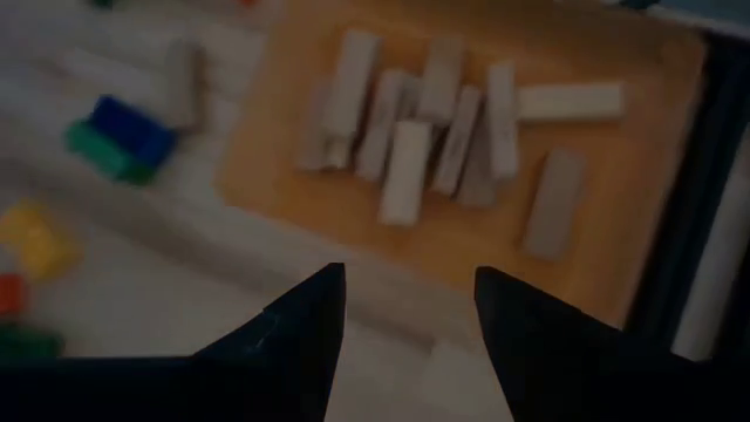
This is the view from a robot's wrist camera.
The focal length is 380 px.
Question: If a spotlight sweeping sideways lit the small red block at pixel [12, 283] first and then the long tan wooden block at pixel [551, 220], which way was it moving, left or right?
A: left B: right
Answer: B

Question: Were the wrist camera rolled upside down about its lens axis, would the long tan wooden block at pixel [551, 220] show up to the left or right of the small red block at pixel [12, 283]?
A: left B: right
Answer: A

